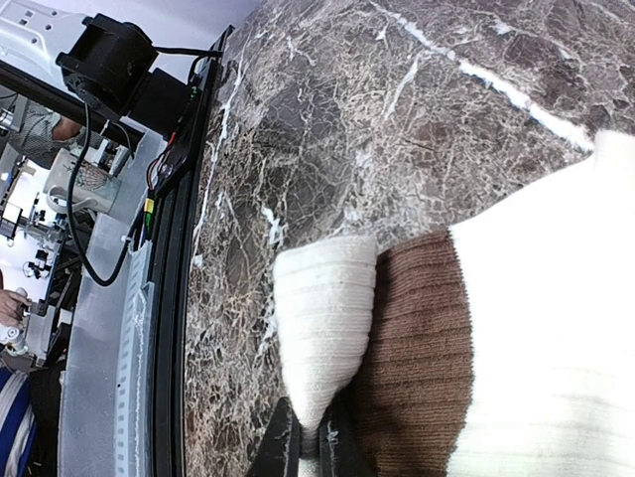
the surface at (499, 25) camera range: 4.1in
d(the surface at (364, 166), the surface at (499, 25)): 3.3in
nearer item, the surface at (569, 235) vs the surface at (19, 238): the surface at (569, 235)
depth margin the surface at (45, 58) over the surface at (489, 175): 4.8in
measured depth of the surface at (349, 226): 5.0in
